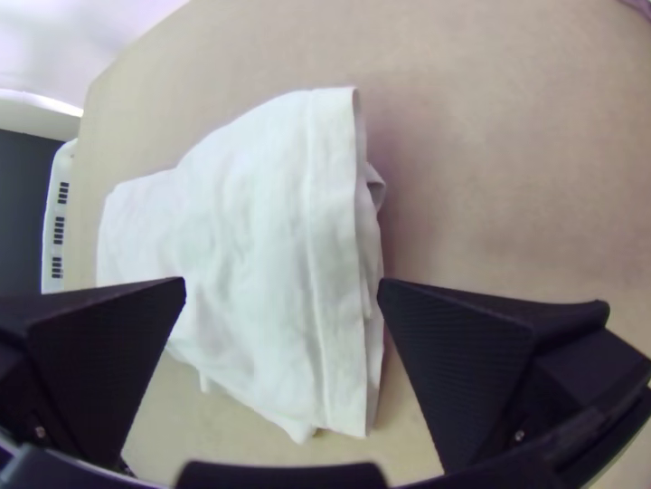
what is distance of the shirt at x=257, y=236 to the camera
Answer in mm.

About 143 mm

Report the depth value at the point at x=381, y=151. Answer in mm.

About 164 mm

In terms of depth, which comes first from the camera: the point at x=33, y=143 or the point at x=59, y=202?

The point at x=59, y=202

Can you see whether the point at x=155, y=51 or the point at x=446, y=409 is farther from the camera?

The point at x=155, y=51

camera to the point at x=155, y=17 distance pls
Answer in mm.

About 367 mm

What is the Euclidean distance between the point at x=155, y=51 and the shirt at x=257, y=236 (mm)?

About 364 mm

Roughly how far is the point at x=446, y=409 from the point at x=33, y=143 in the actual scene (mm)?

About 1789 mm

Please report the distance between the lens and the point at x=397, y=91. Answer in mm.

About 157 mm

